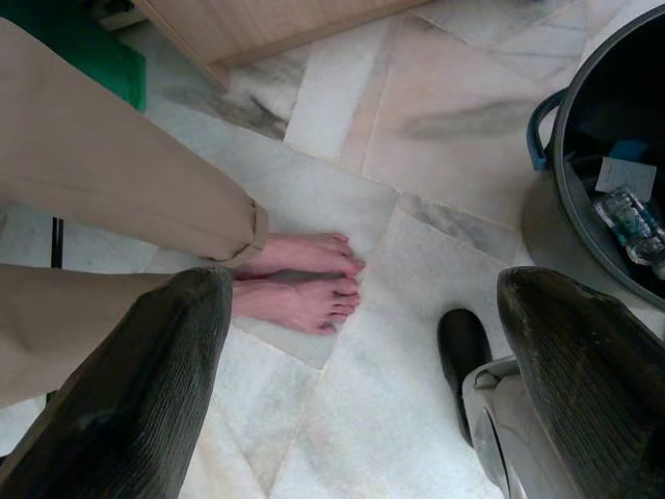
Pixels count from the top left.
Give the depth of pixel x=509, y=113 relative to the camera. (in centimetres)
approximately 68.0 cm
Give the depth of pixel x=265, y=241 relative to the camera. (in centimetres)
approximately 60.0 cm
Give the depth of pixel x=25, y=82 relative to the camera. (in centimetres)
approximately 25.8 cm
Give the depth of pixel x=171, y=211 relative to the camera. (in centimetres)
approximately 41.1 cm
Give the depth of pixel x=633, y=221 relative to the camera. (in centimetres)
approximately 57.6 cm
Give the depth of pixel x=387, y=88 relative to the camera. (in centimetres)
approximately 73.0 cm
